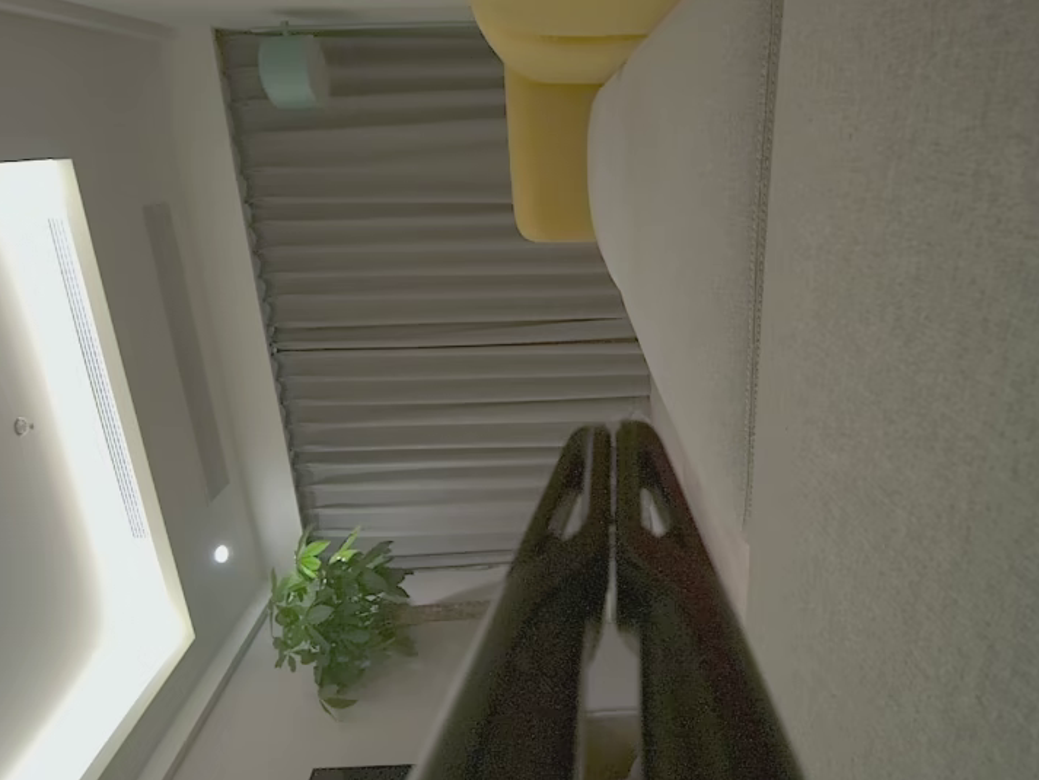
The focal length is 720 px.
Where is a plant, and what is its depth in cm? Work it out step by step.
Location: (335, 604)
Endpoints: (274, 628), (397, 616)
Span in the image = √((397 − 274)² + (628 − 616)²) = 124 px
Actual span ≈ 55.5 cm
Distance from the camera = focal length × actual span ÷ span in the image = 720 × 55.5 ÷ 124 = 322.3 cm
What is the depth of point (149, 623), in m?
3.220
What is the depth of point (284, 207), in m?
3.514
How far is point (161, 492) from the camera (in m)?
3.201
